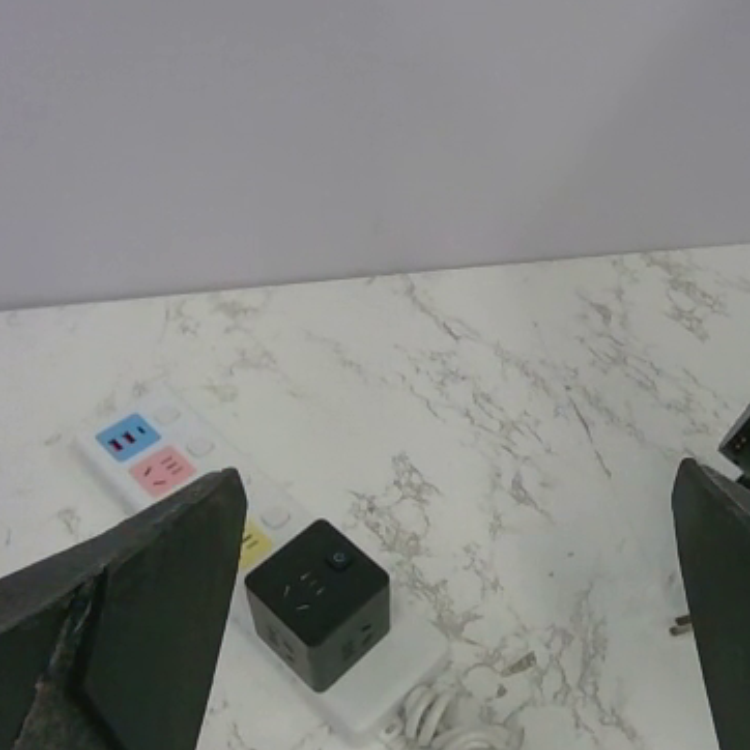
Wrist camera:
How wide should I open the fingers to get around the black cube socket? In centimetres, please. -> From the image, the width of the black cube socket is estimated at 7.9cm.
How far does the camera sit from the black cube socket? In centimetres, please. -> Measured from the camera, the black cube socket is 43.2cm away.
The white power strip is how far from the camera? In centimetres, please. -> From the lens, the white power strip is about 56.8cm away.
